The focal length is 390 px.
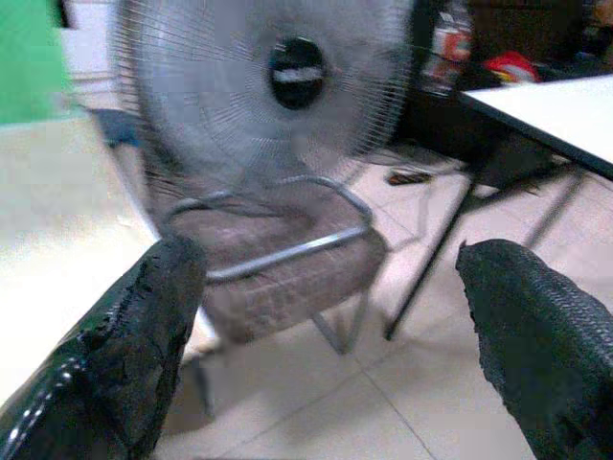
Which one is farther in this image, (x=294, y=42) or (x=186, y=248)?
(x=294, y=42)

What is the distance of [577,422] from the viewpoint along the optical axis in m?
0.06

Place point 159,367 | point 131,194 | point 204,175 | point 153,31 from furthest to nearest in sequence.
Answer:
point 204,175, point 153,31, point 131,194, point 159,367

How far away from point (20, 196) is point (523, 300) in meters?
0.45

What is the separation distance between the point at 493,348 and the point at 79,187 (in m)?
0.43

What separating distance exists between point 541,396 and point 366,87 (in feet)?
2.09

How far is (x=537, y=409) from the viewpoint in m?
0.07

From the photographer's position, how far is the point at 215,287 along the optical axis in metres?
0.69

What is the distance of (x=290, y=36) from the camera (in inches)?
22.01

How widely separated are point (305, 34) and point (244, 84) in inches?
4.54

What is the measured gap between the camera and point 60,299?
0.30 metres

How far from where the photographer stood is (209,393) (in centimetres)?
93.3

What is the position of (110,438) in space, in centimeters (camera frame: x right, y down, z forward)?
(-3.1, 3.3, 6.1)

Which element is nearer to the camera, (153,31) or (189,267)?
(189,267)

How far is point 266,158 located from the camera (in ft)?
2.12

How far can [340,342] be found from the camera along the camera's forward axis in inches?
42.61

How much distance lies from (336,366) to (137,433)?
1030 mm

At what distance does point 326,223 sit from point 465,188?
28.7cm

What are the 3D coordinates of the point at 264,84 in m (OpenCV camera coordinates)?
(-0.062, -0.206, 0.570)

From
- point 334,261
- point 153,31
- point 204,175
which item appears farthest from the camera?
point 334,261

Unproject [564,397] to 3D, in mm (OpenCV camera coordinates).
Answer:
(42, 28, 64)

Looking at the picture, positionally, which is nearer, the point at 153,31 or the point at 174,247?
the point at 174,247

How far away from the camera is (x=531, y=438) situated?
2.88 inches
